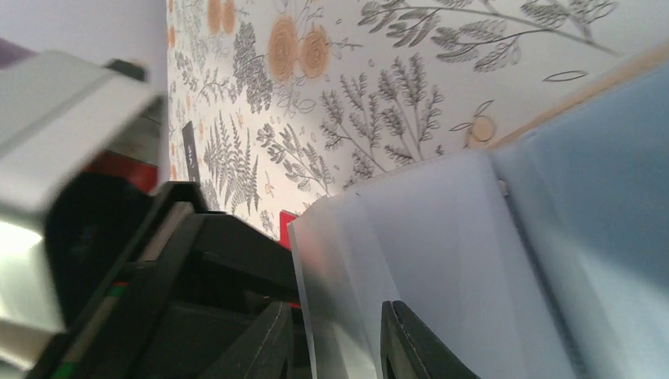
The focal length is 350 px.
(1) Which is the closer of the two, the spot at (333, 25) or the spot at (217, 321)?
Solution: spot at (217, 321)
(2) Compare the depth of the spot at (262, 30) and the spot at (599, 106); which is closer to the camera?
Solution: spot at (599, 106)
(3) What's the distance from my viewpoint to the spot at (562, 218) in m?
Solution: 0.106
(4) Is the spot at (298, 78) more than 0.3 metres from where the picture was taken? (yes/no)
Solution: no
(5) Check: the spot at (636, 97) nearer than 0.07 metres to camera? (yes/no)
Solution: no
